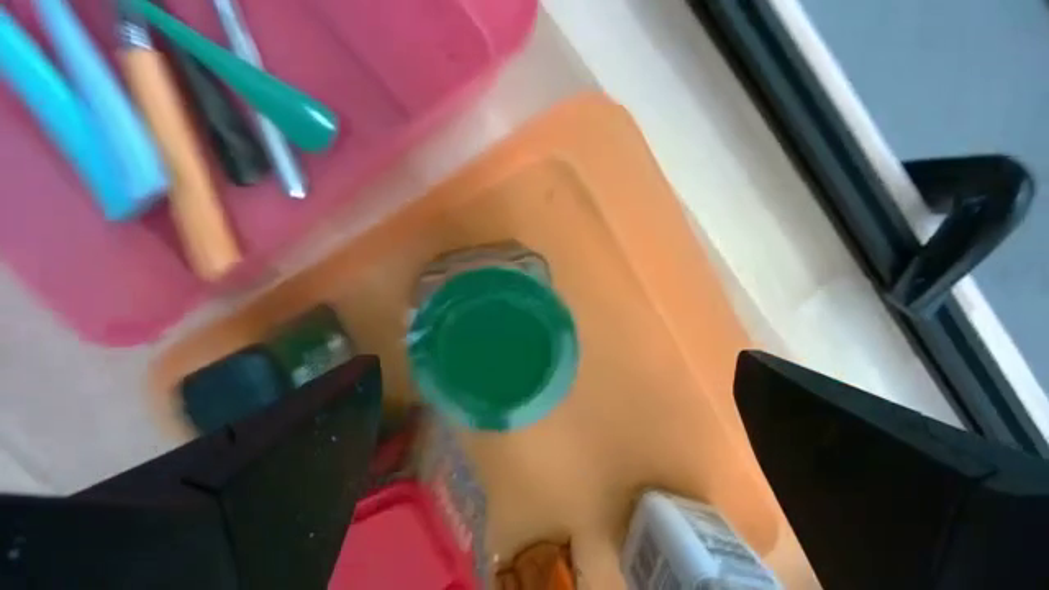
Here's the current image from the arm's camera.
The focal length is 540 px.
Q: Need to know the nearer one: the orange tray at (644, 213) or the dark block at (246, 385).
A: The dark block.
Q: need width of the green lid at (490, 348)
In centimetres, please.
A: Close to 4.4 centimetres.
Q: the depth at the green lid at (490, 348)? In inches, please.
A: I'd estimate 5.4 inches.
